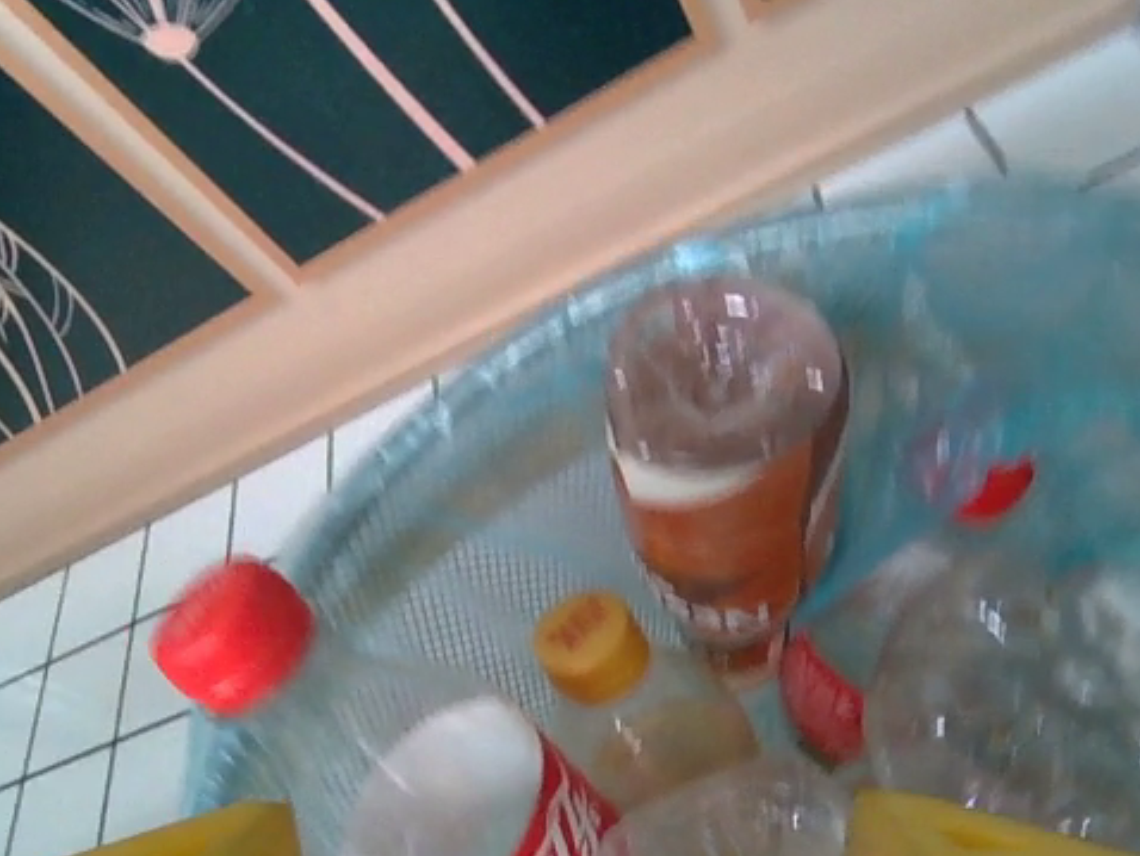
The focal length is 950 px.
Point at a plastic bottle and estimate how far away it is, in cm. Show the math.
Location: (728, 451)
Edges: (614, 472), (838, 472)
Apparent size = 838 - 614 = 224 px
Real size ≈ 5.1 cm
Depth = focal length · real size / apparent size = 950 · 5.1 / 224 = 21.6 cm
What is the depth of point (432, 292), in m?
0.699
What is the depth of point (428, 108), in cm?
58.6
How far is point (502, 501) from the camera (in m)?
0.259
